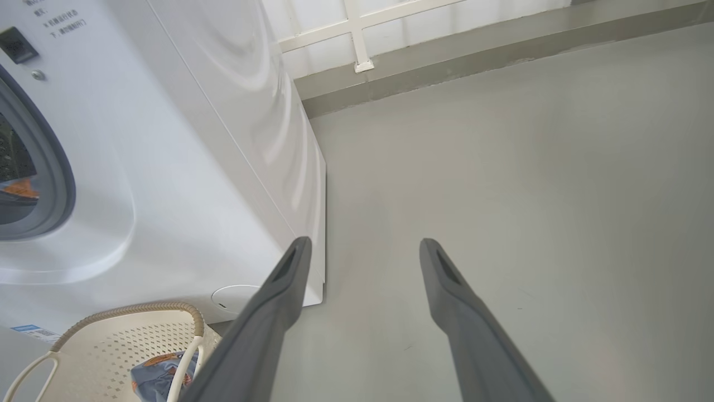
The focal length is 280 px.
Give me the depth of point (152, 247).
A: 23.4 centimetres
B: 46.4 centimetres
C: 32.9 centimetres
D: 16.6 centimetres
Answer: C: 32.9 centimetres
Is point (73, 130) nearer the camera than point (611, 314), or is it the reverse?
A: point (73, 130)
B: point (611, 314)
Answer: A: point (73, 130)
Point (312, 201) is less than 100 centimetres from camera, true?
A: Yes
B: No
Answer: A: Yes
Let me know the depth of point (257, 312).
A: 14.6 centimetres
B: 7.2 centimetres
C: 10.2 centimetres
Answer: B: 7.2 centimetres
